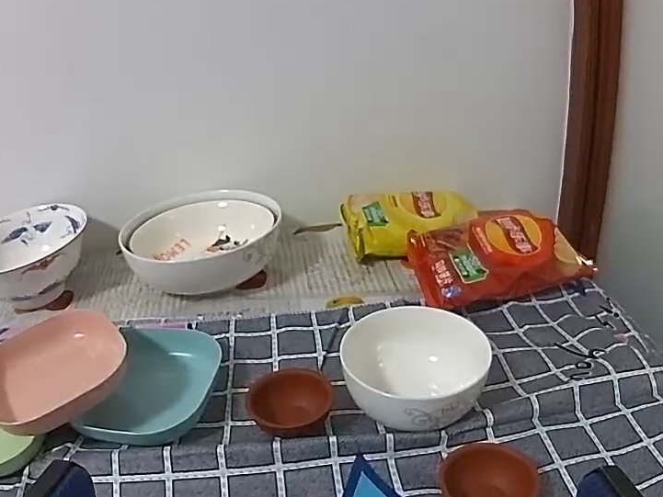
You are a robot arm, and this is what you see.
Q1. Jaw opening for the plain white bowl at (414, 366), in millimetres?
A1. about 118 mm

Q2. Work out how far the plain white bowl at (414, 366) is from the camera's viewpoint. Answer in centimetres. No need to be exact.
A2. about 49 cm

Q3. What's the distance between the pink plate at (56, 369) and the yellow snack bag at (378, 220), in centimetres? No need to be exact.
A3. about 40 cm

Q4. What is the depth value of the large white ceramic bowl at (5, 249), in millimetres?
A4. about 675 mm

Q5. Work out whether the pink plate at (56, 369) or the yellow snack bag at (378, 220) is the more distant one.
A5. the yellow snack bag

